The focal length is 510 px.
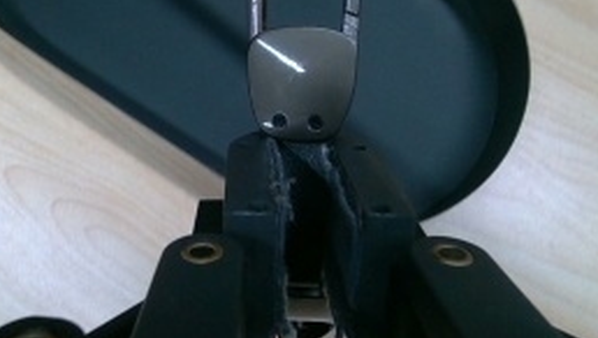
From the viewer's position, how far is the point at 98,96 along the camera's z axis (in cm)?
24.4

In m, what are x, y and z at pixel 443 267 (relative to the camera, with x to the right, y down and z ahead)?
(0.020, 0.014, 0.073)

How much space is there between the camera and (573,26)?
0.27m

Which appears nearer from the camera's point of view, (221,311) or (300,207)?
(221,311)

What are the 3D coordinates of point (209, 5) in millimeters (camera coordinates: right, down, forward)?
(-46, -84, 253)

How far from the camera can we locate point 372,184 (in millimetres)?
88

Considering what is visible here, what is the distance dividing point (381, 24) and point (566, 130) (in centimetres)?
10.5

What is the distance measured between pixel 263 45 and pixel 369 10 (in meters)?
0.18

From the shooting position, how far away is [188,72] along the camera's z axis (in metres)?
0.25

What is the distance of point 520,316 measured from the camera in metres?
0.06

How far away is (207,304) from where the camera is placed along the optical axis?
6.3cm

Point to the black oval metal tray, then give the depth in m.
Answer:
(483, 28), 0.257 m

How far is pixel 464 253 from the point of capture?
78 millimetres

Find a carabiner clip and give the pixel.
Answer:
[302,28]

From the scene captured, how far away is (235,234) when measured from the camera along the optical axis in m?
0.08

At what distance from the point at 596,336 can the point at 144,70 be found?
250 millimetres

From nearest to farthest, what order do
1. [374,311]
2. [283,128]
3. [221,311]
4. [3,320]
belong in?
[221,311] < [374,311] < [283,128] < [3,320]

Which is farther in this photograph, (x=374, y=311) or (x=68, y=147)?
(x=68, y=147)

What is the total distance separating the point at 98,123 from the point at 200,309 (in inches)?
8.06
